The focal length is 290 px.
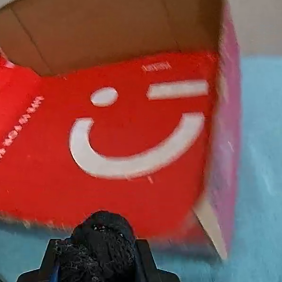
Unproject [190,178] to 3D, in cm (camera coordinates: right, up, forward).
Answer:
(3.8, -2.7, 21.9)

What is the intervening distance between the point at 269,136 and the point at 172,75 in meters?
0.144

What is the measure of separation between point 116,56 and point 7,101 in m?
0.175

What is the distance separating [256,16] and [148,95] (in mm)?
1039

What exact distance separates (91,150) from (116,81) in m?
0.118

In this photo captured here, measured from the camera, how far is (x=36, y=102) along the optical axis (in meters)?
0.399

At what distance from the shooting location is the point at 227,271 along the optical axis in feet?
0.532

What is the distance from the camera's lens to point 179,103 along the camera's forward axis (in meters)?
0.290

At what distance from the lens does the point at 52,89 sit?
0.411 m

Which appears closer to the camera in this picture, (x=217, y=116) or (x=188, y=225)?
(x=188, y=225)

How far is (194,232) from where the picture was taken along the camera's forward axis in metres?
0.132

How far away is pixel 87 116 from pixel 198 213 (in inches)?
8.91

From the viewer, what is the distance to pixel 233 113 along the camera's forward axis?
7.77 inches

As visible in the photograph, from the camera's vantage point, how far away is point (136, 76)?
0.355m

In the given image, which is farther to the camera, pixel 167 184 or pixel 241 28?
pixel 241 28

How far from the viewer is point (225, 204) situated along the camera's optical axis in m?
0.158

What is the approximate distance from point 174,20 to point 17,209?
0.271m

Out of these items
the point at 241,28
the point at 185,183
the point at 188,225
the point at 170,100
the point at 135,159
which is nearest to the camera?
the point at 188,225

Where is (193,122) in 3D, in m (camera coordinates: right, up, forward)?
(0.048, 0.017, 0.263)

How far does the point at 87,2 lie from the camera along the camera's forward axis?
33.6 centimetres

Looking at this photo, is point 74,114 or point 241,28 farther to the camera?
point 241,28

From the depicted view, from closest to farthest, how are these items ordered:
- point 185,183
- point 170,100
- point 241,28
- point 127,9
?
1. point 185,183
2. point 170,100
3. point 127,9
4. point 241,28

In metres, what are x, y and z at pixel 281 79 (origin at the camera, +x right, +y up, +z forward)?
(0.148, 0.067, 0.277)
